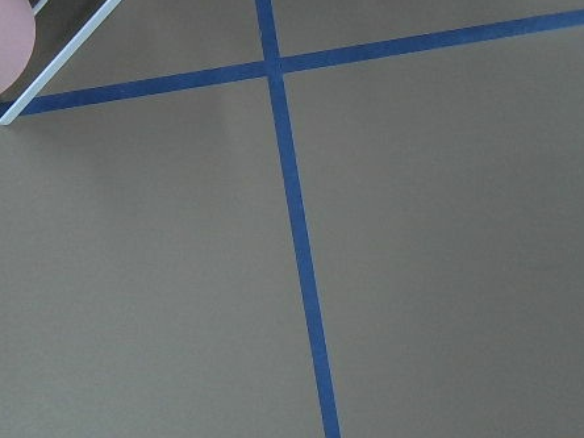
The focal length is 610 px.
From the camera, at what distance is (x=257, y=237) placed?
39.1 cm

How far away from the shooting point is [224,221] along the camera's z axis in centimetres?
38.9

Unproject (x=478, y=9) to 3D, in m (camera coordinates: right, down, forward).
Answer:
(0.117, -0.131, 0.380)

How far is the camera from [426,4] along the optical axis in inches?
14.90

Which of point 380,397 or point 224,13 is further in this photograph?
point 380,397

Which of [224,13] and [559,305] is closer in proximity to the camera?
[224,13]

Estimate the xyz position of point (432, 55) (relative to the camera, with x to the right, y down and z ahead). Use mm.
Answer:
(88, -103, 382)

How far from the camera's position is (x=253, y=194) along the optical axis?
38.8 centimetres

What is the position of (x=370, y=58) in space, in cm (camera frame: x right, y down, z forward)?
(4.9, -10.1, 38.1)

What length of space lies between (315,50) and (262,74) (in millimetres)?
36

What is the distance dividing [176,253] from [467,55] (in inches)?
8.74

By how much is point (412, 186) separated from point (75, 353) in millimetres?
240

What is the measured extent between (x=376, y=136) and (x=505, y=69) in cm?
9.1

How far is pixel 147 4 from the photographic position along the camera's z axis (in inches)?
14.71

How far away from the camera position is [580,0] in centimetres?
38.0

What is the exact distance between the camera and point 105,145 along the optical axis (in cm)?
38.2

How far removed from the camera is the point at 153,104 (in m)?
0.380

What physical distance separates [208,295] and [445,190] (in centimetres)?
16.5

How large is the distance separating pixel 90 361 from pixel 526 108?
321mm

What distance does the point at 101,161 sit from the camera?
0.383m
